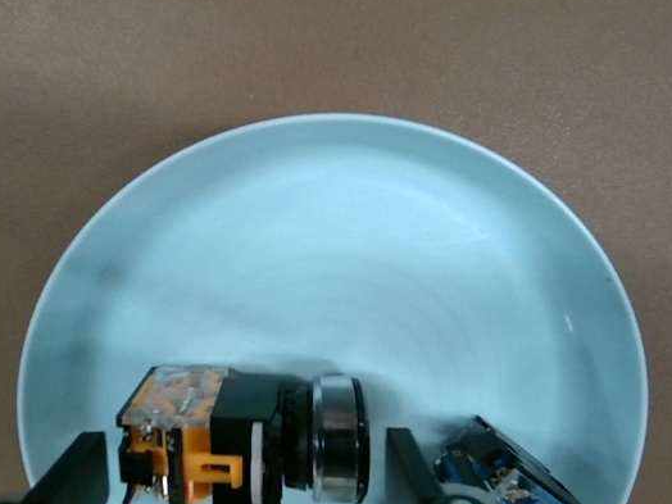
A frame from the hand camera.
the small blue-black switch @ (499,480) left-right relation to gripper ... Right.
TCP move to the light blue plate @ (378,275) (L/R, U/D, F/B) ... 4.1 centimetres to the right, 5.6 centimetres up, 0.4 centimetres back.
the orange switch @ (244,446) from gripper fingertips ... 3.7 centimetres.
